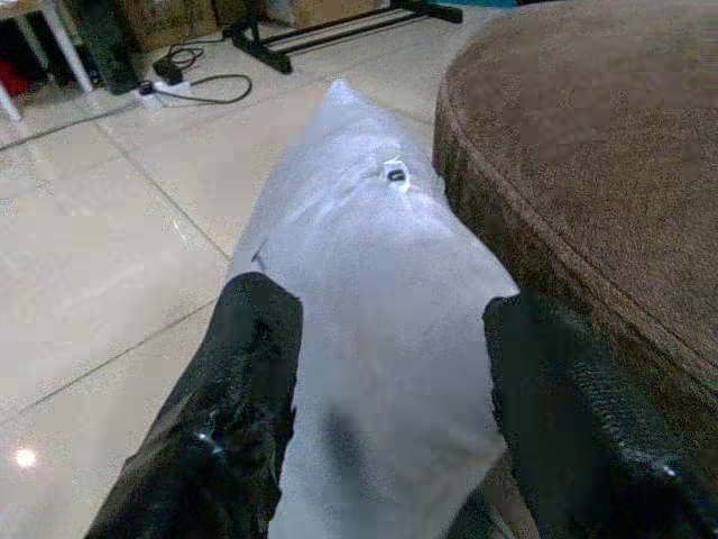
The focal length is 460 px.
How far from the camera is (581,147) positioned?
183 millimetres

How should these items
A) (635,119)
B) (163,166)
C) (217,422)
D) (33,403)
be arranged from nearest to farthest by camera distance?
(217,422) < (635,119) < (33,403) < (163,166)

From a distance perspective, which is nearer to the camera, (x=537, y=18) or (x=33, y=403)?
(x=537, y=18)

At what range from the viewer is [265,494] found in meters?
0.068

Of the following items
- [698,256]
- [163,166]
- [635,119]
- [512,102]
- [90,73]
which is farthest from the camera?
[90,73]

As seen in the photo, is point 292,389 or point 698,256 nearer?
point 292,389

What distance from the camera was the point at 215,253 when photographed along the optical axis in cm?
75.1

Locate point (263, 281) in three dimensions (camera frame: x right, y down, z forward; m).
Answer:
(-0.019, 0.003, 0.087)

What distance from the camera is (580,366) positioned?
69 mm

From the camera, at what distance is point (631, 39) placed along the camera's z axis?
8.88 inches

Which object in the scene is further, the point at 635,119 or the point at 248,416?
the point at 635,119

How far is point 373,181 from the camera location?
0.632ft

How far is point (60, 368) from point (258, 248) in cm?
53.3

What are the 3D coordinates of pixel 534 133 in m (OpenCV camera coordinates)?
(0.078, -0.060, 0.204)

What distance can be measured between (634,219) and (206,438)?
0.154m

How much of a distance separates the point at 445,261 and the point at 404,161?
64 mm

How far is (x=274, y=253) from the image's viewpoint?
0.211 m

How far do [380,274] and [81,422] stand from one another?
0.537m

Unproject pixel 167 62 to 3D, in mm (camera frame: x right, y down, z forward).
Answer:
(-518, -545, 1208)

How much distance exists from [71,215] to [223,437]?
0.966 m

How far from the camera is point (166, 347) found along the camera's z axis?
0.613 meters

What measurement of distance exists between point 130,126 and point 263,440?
1.248 meters

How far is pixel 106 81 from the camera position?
126.3cm
